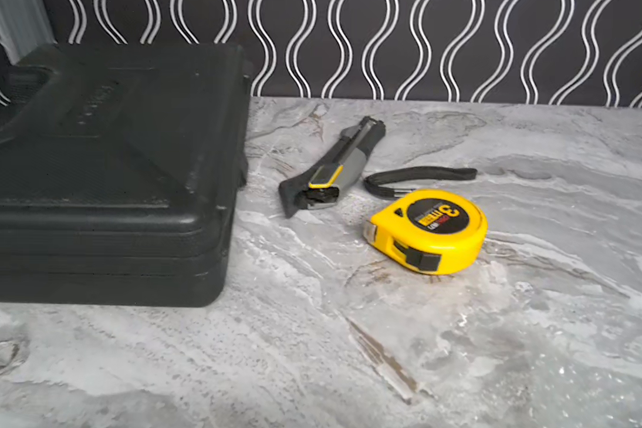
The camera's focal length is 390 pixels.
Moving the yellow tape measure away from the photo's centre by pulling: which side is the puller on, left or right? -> right
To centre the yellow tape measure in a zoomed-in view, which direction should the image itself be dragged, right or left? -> left
